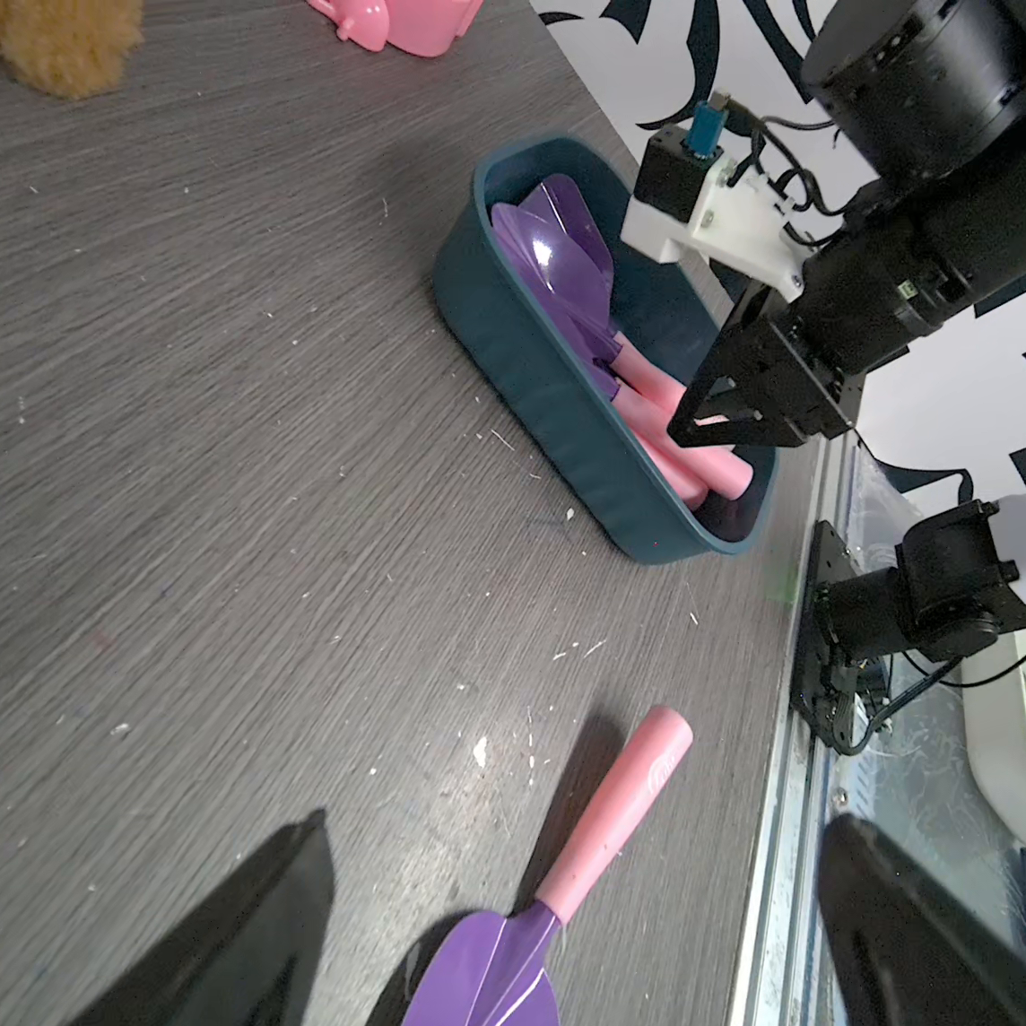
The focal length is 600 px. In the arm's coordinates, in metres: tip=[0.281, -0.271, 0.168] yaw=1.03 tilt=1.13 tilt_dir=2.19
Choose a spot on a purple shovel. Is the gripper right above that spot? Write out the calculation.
Purple shovel: pixel (480, 1025)
Spot straight below the gripper: (266, 871)
Gap right in the image ≈ 0.087 m
Gap up in the image ≈ -0.046 m
Image right, in the arm's axes = (cos(yaw), sin(yaw)) = (cos(1.03), sin(1.03)) = (0.515, 0.857)
Image up, in the arm's axes = (-sin(yaw), cos(yaw)) = (-0.857, 0.515)
Move = gap right × image right + gap up × image up = 0.087 × (0.515, 0.857) + (-0.046) × (-0.857, 0.515) = (0.084, 0.051) m
New position = tip + move = (0.281, -0.271) + (0.084, 0.051) = (0.365, -0.220) m
Distance to move = √(0.084² + 0.051²) = 0.098 m
Lined up (within 0.02 m)? 0.098 ≥ 0.02, so no
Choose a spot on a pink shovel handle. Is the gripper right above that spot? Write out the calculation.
Pink shovel handle: pixel (653, 752)
Spot straight below the gripper: (266, 871)
Gap right in the image ≈ 0.156 m
Gap up in the image ≈ 0.047 m
Image right, in the arm's axes = (cos(yaw), sin(yaw)) = (cos(1.03), sin(1.03)) = (0.515, 0.857)
Image up, in the arm's axes = (-sin(yaw), cos(yaw)) = (-0.857, 0.515)
Move = gap right × image right + gap up × image up = 0.156 × (0.515, 0.857) + 0.047 × (-0.857, 0.515) = (0.040, 0.158) m
New position = tip + move = (0.281, -0.271) + (0.040, 0.158) = (0.321, -0.113) m
Distance to move = √(0.040² + 0.158²) = 0.163 m
Lined up (within 0.02 m)? 0.163 ≥ 0.02, so no
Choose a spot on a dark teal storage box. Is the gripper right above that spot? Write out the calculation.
Dark teal storage box: pixel (491, 311)
Spot straight below the gripper: (266, 871)
Gap right in the image ≈ 0.043 m
Gap up in the image ≈ 0.233 m
Image right, in the arm's axes = (cos(yaw), sin(yaw)) = (cos(1.03), sin(1.03)) = (0.515, 0.857)
Image up, in the arm's axes = (-sin(yaw), cos(yaw)) = (-0.857, 0.515)
Move = gap right × image right + gap up × image up = 0.043 × (0.515, 0.857) + 0.233 × (-0.857, 0.515) = (-0.178, 0.157) m
New position = tip + move = (0.281, -0.271) + (-0.178, 0.157) = (0.103, -0.114) m
Distance to move = √((-0.178)² + 0.157²) = 0.237 m
Lined up (within 0.02 m)? 0.237 ≥ 0.02, so no
